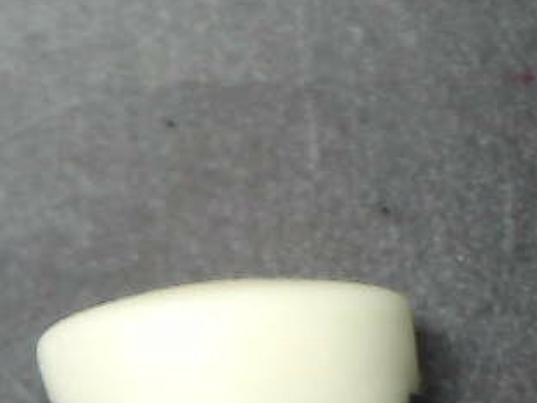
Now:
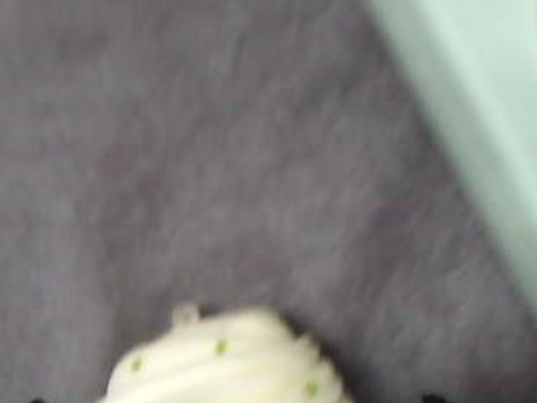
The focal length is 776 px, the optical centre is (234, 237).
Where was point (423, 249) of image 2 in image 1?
out of view
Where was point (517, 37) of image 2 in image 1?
out of view
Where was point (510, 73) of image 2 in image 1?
out of view
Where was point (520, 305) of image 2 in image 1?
out of view
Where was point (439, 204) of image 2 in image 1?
out of view
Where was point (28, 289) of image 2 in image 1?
out of view
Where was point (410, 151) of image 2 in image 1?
out of view
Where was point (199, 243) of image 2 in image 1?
out of view
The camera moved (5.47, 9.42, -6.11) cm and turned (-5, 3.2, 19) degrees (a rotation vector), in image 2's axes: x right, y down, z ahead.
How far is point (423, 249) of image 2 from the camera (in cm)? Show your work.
Match in image 1: out of view, so can't triangulate
Estimated depth ~ 19.2 cm
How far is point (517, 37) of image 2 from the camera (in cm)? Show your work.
Match in image 1: out of view, so can't triangulate
Estimated depth ~ 14.4 cm
